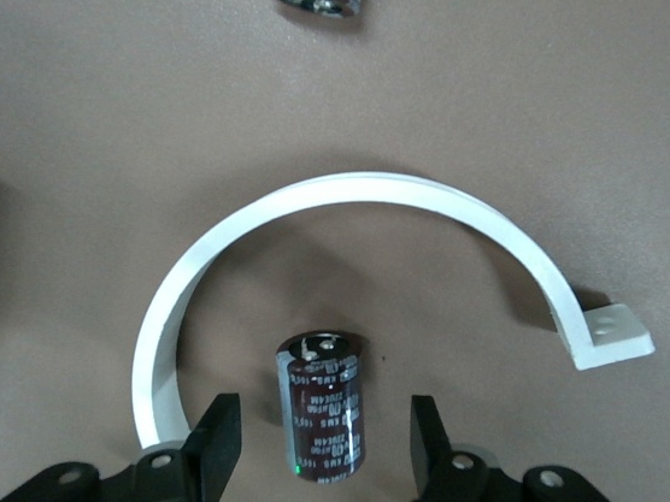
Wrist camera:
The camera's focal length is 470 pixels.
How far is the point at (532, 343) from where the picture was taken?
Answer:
about 0.176 metres
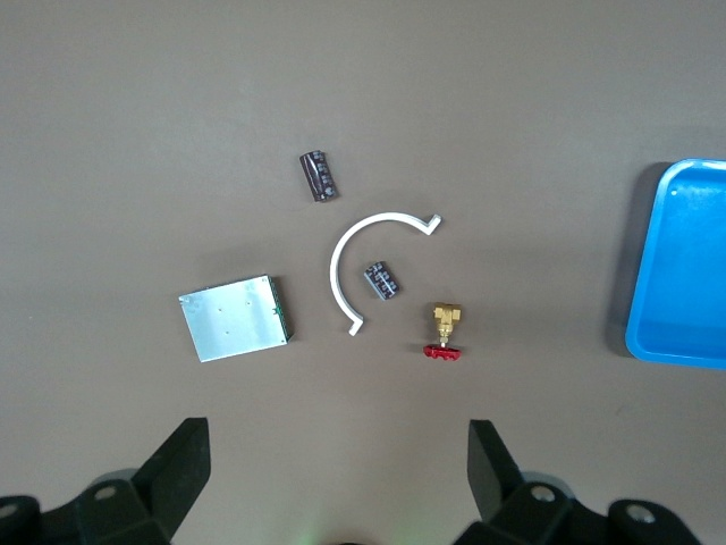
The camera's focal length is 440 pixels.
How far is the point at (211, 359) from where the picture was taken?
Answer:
about 0.614 metres
